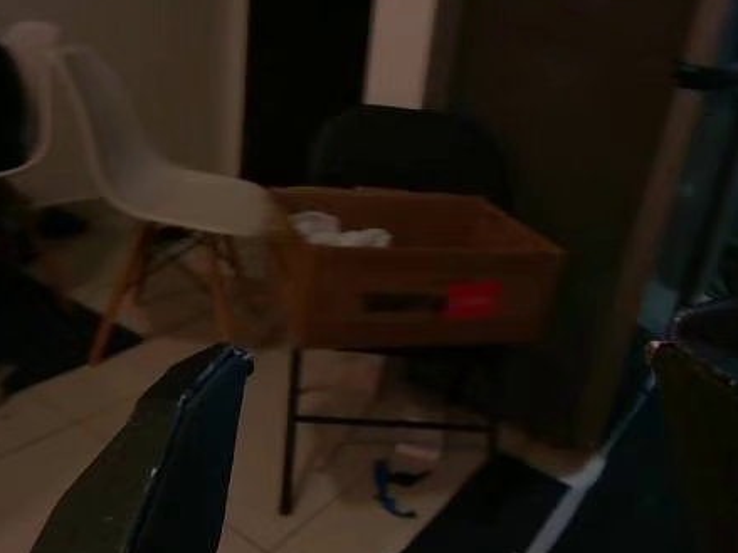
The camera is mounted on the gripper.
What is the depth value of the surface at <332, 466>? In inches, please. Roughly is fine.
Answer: It's about 55 in away.
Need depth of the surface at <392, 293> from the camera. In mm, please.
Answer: About 1047 mm.
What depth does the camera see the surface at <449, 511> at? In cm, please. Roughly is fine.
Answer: I'd say 128 cm.
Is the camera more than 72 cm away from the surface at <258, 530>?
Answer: Yes.
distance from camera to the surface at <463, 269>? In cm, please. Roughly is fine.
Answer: It's about 106 cm away.
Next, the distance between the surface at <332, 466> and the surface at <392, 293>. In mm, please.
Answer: 505 mm
